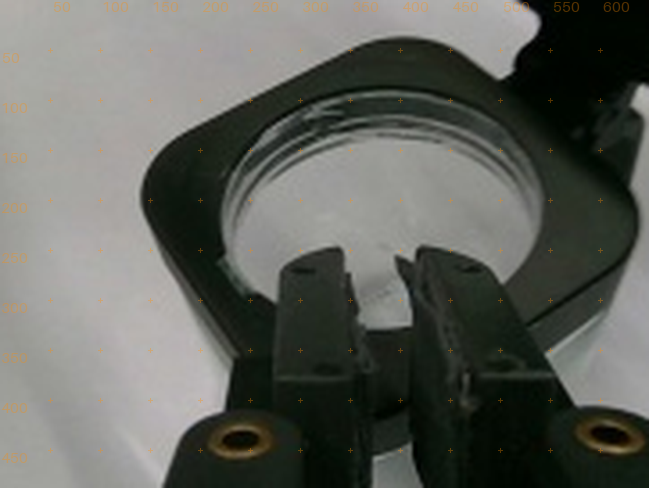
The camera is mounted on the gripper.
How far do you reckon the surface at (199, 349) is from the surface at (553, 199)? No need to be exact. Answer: 119 millimetres.
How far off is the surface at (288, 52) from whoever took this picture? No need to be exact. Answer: 295 millimetres.
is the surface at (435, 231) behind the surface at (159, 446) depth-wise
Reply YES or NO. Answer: NO.
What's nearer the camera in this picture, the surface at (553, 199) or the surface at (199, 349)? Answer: The surface at (553, 199).
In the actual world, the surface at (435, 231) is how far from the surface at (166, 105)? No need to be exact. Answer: 160 millimetres.
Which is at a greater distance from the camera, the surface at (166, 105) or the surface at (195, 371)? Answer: The surface at (166, 105).
